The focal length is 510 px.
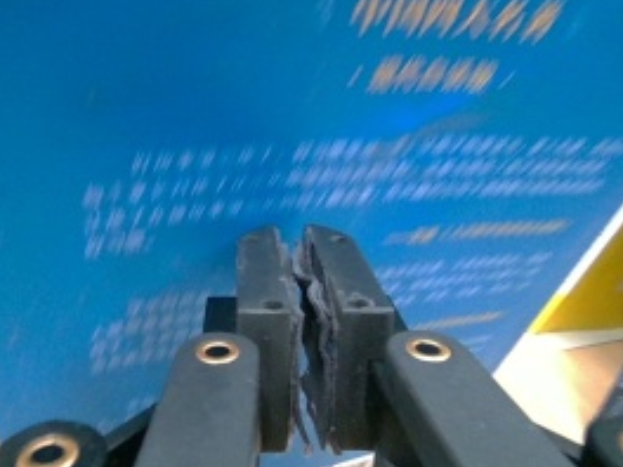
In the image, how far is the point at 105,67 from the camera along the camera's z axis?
90mm

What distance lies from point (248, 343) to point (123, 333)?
7.6cm

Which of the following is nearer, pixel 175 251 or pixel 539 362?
pixel 175 251

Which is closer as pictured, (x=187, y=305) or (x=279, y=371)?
(x=279, y=371)

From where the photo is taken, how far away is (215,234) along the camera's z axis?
4.81 inches

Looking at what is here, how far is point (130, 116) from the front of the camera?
98 mm

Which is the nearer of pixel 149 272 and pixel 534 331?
pixel 149 272

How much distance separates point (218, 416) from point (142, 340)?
0.088m

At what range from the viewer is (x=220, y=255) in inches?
4.99

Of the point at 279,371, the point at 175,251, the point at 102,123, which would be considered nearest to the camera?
the point at 279,371

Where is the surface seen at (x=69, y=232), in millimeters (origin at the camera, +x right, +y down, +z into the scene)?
(-54, 0, 108)

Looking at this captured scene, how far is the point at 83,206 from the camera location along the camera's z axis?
105 millimetres

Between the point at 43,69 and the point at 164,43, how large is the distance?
2.2 cm

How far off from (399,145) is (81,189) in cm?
7.4

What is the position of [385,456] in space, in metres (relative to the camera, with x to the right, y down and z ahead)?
(0.010, 0.032, 0.076)

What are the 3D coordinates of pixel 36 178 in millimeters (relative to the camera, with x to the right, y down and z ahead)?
(-56, -11, 98)

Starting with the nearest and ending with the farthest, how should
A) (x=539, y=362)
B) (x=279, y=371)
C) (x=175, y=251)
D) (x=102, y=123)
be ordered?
(x=279, y=371) < (x=102, y=123) < (x=175, y=251) < (x=539, y=362)

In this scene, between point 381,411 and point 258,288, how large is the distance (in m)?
0.025

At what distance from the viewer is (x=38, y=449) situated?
0.173 ft

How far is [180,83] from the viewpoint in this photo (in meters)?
0.097

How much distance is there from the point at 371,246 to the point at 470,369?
7.8 centimetres

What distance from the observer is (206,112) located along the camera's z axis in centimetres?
10.3

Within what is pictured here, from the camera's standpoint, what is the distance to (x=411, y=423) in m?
0.062
